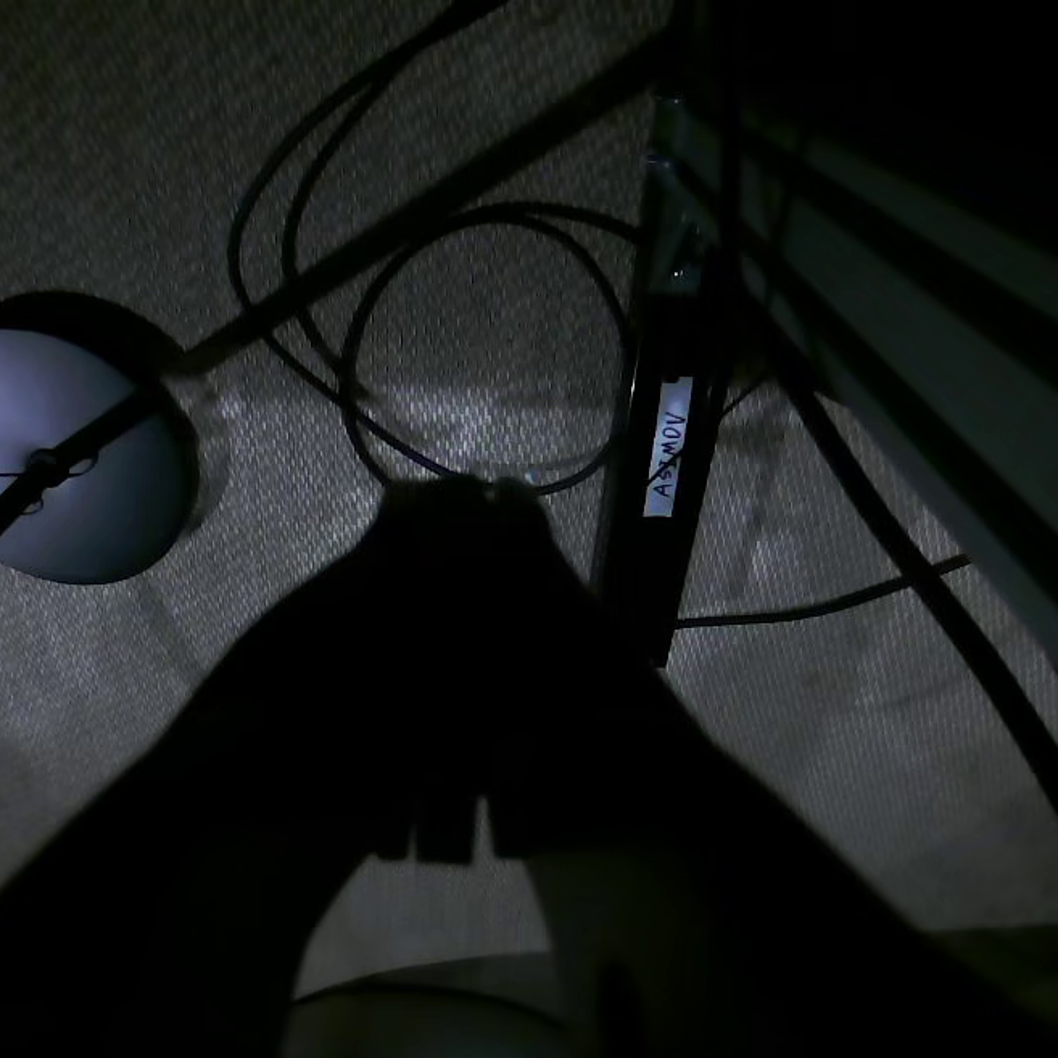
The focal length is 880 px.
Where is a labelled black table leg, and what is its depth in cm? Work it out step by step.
Pixel: (664, 453)
Endpoints: (623, 418), (717, 431)
Span in the image = sqrt((717 - 623)^2 + (431 - 418)^2) = 95 px
Physical span ≈ 6.4 cm
Distance = focal length * physical span / span in the image = 880 * 6.4 / 95 = 59.3 cm
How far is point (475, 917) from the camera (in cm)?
101.9
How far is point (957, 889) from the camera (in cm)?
97.9
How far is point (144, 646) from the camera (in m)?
0.864
